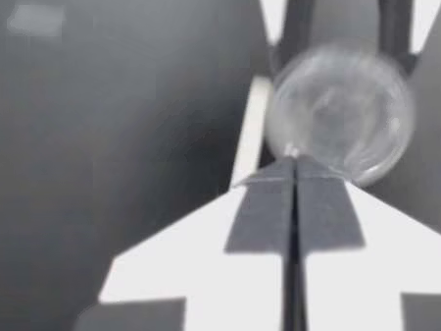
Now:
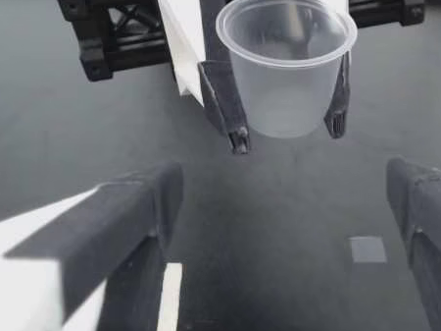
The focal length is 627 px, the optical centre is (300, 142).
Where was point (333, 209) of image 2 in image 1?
[423, 91]
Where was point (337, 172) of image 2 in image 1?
[431, 54]
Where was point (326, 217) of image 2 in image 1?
[415, 97]
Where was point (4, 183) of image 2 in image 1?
out of view
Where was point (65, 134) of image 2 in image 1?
out of view
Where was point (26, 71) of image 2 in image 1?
out of view
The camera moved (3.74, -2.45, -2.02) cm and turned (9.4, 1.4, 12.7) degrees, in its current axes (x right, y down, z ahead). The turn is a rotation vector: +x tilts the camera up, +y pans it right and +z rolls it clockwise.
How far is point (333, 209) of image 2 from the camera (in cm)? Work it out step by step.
In image 1: (423, 91)
Lens distortion: small
Corrected for the turn = (423, 91) rotated by (-9.4, -1.4, -12.7) degrees = (404, 169)
Shift in x = 404 - 333 = 71 px
Pixels from centre = 404 - 300 = 104 px
Depth = (focal length * move right - pixels from centre * move ahead) / shift = (627 * 3.74 - 104 * (-2.02)) / 71 = (2344.98 - (-210.08)) / 71 = 2555.06 / 71 = 36.0 cm
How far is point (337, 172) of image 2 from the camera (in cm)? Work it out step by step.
In image 1: (431, 54)
Lens distortion: small
Corrected for the turn = (431, 54) rotated by (-9.4, -1.4, -12.7) degrees = (403, 132)
Shift in x = 403 - 337 = 66 px
Pixels from centre = 403 - 300 = 103 px
Depth = (focal length * move right - pixels from centre * move ahead) / shift = (627 * 3.74 - 103 * (-2.02)) / 66 = (2344.98 - (-208.06)) / 66 = 2553.04 / 66 = 38.7 cm
